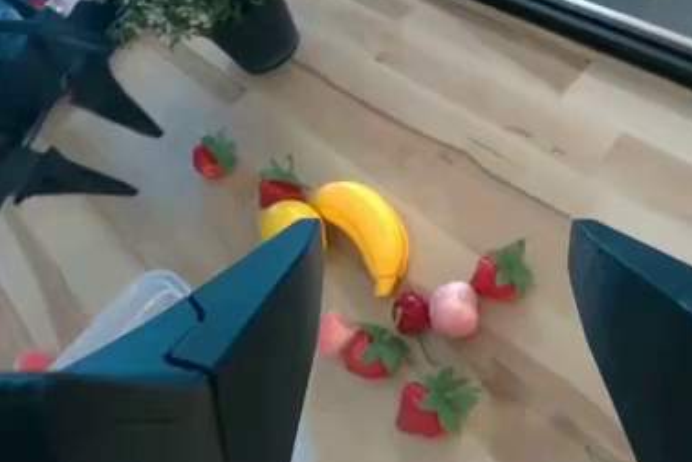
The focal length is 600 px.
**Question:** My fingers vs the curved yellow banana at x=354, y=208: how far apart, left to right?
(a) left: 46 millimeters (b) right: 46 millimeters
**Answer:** a

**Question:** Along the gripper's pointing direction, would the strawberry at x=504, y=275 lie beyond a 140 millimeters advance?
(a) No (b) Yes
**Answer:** b

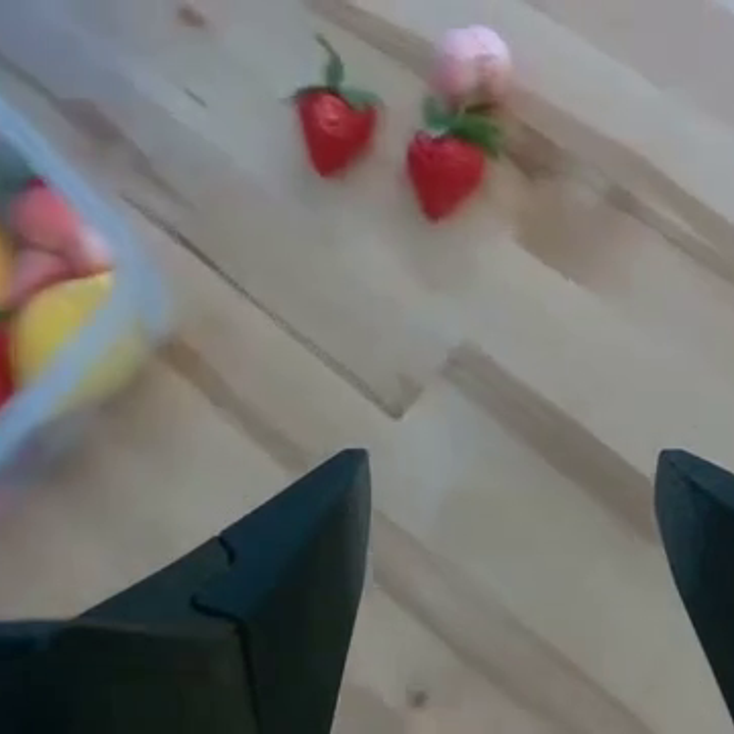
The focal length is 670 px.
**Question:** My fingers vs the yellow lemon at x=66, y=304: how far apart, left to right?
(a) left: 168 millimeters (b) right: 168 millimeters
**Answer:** a

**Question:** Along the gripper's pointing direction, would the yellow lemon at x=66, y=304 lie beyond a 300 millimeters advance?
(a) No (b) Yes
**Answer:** a

